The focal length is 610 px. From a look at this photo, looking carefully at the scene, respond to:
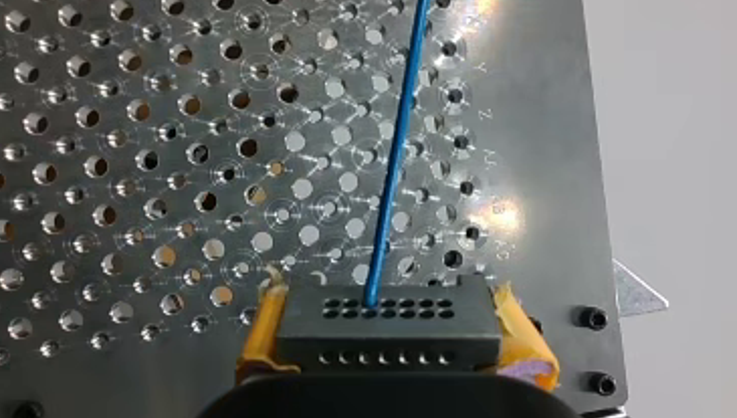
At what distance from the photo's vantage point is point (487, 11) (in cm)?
26.3

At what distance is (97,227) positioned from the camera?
0.248 metres

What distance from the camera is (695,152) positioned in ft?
0.957

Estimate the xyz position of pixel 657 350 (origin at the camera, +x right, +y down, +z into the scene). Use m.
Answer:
(0.141, 0.069, 0.294)

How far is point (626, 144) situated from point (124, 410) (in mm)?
252

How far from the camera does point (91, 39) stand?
0.810 feet

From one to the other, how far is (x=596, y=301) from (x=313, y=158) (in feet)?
0.463

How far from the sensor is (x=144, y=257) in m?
0.251

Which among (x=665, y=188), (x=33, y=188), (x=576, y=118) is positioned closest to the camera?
(x=33, y=188)

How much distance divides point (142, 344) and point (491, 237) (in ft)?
0.506

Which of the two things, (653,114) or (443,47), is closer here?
(443,47)

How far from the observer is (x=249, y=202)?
0.835 ft

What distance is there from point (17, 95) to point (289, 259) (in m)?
0.125

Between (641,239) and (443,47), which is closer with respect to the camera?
(443,47)

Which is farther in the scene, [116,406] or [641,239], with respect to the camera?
[641,239]

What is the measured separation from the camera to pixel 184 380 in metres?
0.253

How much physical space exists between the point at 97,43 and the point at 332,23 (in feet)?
0.311

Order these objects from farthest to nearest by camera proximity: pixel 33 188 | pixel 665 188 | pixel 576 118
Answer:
1. pixel 665 188
2. pixel 576 118
3. pixel 33 188

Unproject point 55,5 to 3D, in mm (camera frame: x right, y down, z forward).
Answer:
(-123, -80, 245)

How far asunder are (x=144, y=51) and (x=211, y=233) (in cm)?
7.8

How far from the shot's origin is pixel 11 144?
244 mm

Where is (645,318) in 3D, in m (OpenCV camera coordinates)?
(0.134, 0.053, 0.293)

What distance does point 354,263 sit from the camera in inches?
10.20
